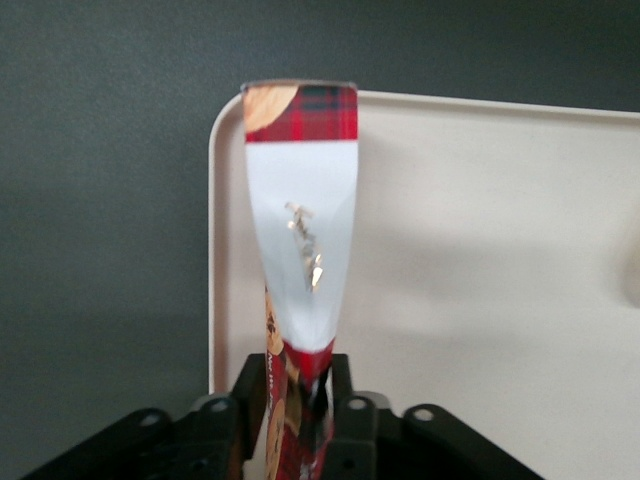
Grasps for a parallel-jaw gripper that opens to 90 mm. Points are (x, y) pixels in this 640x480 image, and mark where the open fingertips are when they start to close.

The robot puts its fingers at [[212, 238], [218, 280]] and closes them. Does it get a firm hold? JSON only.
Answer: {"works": false, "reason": "too_narrow"}

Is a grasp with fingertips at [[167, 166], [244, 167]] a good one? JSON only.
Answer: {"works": false, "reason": "off_balance"}

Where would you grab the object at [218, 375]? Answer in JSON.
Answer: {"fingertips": [[193, 258], [237, 259]]}

